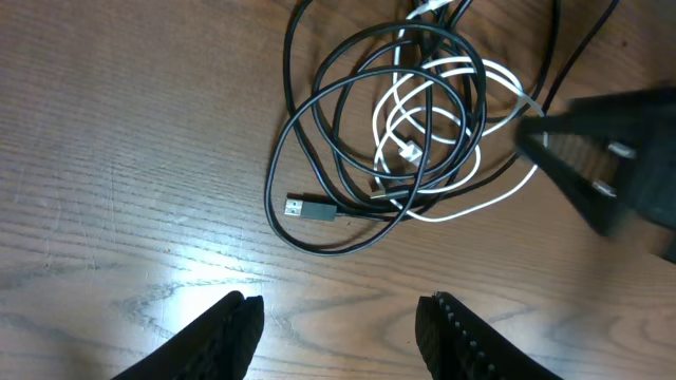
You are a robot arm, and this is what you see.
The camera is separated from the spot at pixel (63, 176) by 211 millimeters.
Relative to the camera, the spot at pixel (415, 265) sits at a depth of 317 millimeters.
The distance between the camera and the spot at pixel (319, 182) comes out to 264 millimeters.
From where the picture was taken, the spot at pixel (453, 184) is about 299 millimeters away.
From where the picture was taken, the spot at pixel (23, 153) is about 201 millimeters away.
